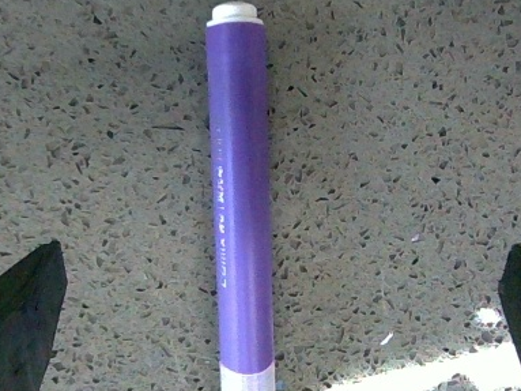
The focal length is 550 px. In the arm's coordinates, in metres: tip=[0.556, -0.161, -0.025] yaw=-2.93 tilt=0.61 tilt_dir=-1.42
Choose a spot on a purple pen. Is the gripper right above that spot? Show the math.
Purple pen: pixel (242, 213)
Spot straight below the gripper: (251, 244)
Offset right in the picture ≈ -0.003 m
Offset up in the picture ≈ 0.009 m
Picture right, in the arm's axes = (cos(yaw), sin(yaw)) = (cos(-2.93), sin(-2.93)) = (-0.978, -0.210)
Picture up, in the arm's axes = (-sin(yaw), cos(yaw)) = (0.210, -0.978)
Move = offset right × picture right + offset up × picture up = -0.003 × (-0.978, -0.210) + 0.009 × (0.210, -0.978) = (0.005, -0.008) m
Goal = tip + move = (0.556, -0.161) + (0.005, -0.008) = (0.561, -0.169) m
Distance to move = √(0.005² + (-0.008)²) = 0.009 m
Lined up (within 0.02 m)? 0.009 < 0.02, so yes
